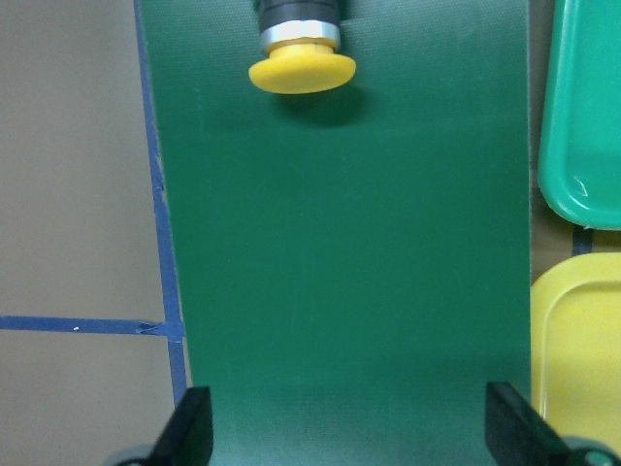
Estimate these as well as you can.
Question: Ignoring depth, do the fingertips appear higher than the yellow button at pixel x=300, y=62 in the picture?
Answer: No.

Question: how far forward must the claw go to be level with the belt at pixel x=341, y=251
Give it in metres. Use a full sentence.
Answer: The along-axis distance from the fingertips to the belt at pixel x=341, y=251 works out to 0.033 m.

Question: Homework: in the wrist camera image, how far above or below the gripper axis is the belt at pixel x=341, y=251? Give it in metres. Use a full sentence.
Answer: Aligning the fingers with the belt at pixel x=341, y=251, as seen in the wrist camera, takes a vertical move of 0.048 m up.

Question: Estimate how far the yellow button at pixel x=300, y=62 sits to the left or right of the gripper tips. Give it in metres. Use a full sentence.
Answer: Taken left-right from the claw, the yellow button at pixel x=300, y=62 is located 0.016 m left.

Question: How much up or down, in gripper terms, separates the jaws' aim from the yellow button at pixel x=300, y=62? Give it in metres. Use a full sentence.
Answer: For the arm to point straight at the yellow button at pixel x=300, y=62, its up/down shift in the gripper's own frame is 0.117 m up.

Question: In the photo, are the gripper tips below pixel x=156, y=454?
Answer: No.

